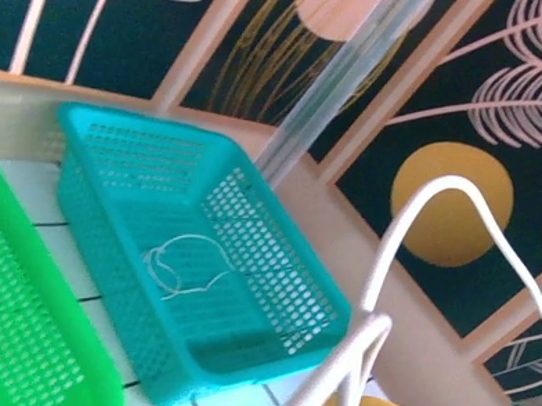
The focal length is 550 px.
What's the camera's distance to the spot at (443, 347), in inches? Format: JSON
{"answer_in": 29.5}

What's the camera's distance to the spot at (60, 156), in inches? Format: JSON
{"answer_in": 26.7}

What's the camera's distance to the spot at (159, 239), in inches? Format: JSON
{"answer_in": 27.0}

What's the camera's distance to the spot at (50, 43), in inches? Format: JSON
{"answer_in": 22.1}

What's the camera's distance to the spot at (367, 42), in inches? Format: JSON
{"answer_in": 31.7}

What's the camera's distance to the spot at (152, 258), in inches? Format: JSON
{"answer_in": 25.5}

